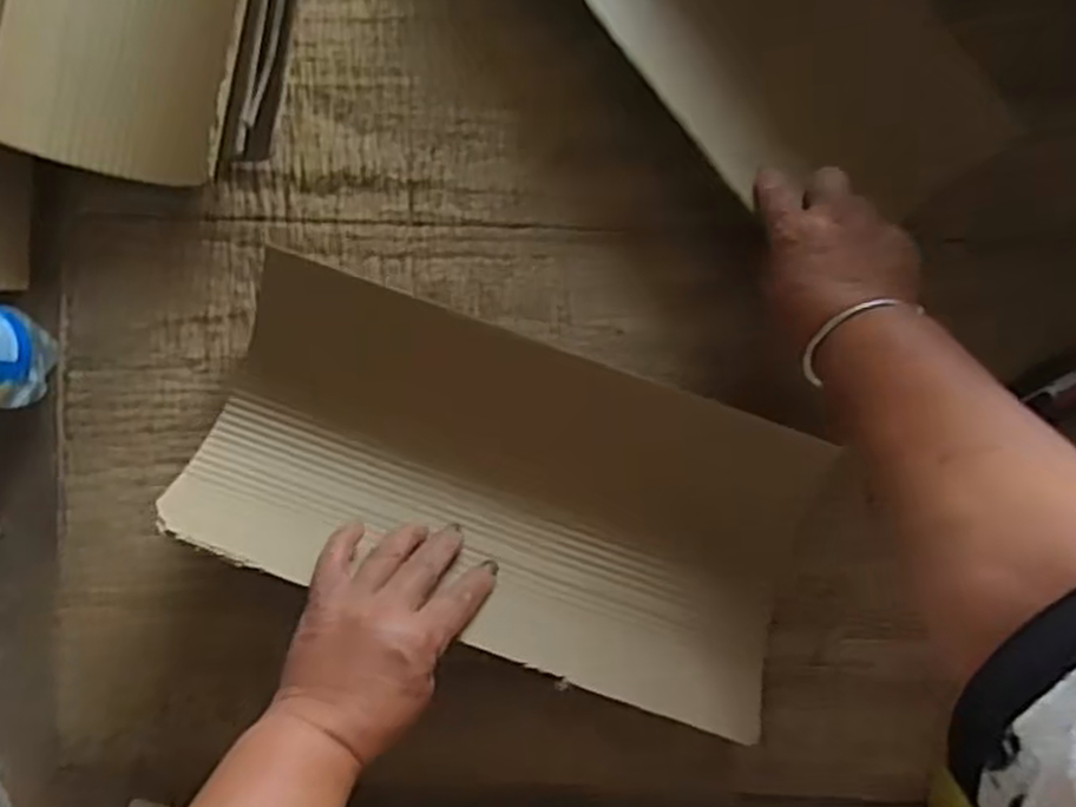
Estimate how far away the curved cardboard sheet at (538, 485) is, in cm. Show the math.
Edges: (227, 395), (773, 588)
Actual span ≈ 36.4 cm
Span in the image = √((773 − 227)² + (588 − 395)²) = 579 px
Focal length ≈ 870 px
Distance from the camera = focal length × actual span ÷ span in the image = 870 × 36.4 ÷ 579 = 54.7 cm
